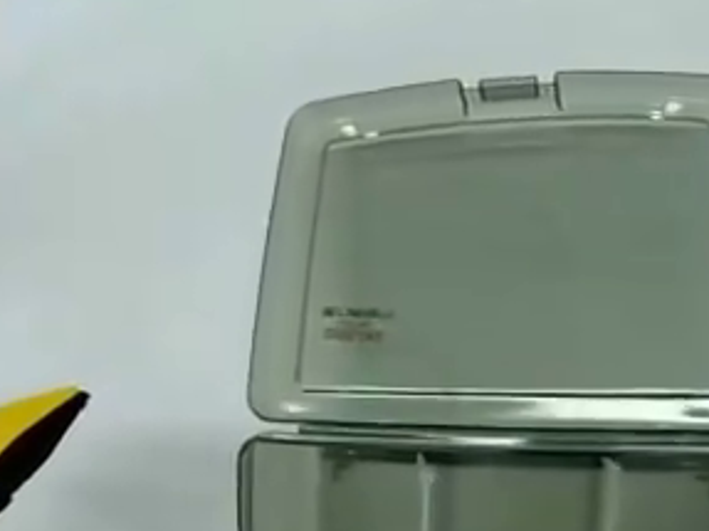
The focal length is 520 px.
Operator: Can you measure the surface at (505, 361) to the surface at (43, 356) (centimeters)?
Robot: Close to 27 cm.
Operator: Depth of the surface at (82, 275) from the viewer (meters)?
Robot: Around 0.27 m.
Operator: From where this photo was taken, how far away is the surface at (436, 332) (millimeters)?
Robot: 155 mm, roughly.
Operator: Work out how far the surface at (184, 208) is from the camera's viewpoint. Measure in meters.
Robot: Around 0.25 m.
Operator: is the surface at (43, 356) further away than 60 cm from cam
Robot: Nope.
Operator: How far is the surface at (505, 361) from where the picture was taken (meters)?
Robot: Close to 0.14 m.
